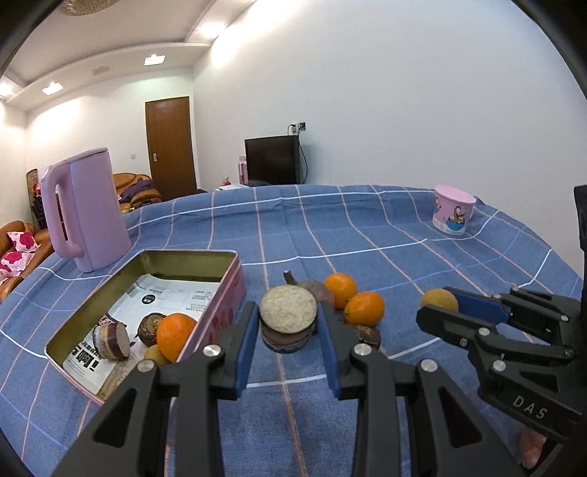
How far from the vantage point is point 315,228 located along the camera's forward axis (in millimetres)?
413

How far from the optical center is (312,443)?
0.105m

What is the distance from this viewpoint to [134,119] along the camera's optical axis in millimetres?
2828

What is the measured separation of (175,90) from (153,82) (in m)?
0.504

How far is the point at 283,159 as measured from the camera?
1.702 m

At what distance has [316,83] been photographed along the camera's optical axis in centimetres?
130.7

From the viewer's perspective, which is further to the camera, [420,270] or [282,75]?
[282,75]

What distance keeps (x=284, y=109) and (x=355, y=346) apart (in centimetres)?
203.9

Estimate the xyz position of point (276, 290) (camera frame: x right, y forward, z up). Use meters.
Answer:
(-0.006, 0.129, -0.023)

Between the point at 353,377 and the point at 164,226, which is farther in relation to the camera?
the point at 164,226

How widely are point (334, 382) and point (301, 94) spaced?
1.891 m

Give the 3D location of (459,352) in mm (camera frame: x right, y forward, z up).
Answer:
(163, 149, -96)

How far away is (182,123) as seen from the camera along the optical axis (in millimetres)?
3489

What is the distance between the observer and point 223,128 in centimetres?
268.6

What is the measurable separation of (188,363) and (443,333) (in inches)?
5.13

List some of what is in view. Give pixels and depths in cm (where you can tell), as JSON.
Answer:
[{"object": "dark fruit", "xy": [149, 326], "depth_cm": 17.1}, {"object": "pink cartoon cup", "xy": [453, 215], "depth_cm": 36.8}, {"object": "pink tin box", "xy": [234, 271], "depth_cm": 22.5}, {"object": "blue checked tablecloth", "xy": [367, 239], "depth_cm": 37.2}, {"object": "lilac kettle", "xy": [86, 217]}]

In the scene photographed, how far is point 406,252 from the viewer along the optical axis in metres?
0.322

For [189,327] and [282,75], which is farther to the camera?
[282,75]
